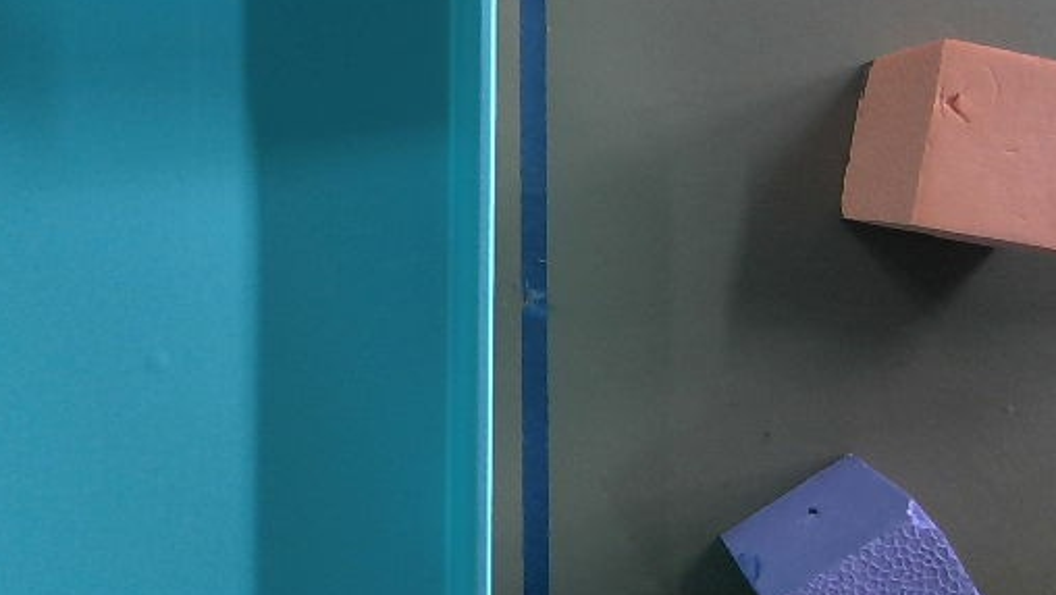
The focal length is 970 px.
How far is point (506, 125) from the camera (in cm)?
36.7
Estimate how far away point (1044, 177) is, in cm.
30.9
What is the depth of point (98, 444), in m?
0.367
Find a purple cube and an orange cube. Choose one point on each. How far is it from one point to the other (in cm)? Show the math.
Purple cube: pixel (863, 585), depth ≈ 31.2 cm
Orange cube: pixel (978, 140), depth ≈ 31.0 cm
Offset in the image plane ≈ 14.8 cm
Depth offset = 31.2 - 31.0 = 0.2 cm
Distance = √(offset in the image plane² + depth offset²) = √(14.8² + 0.2²) = 14.8 cm
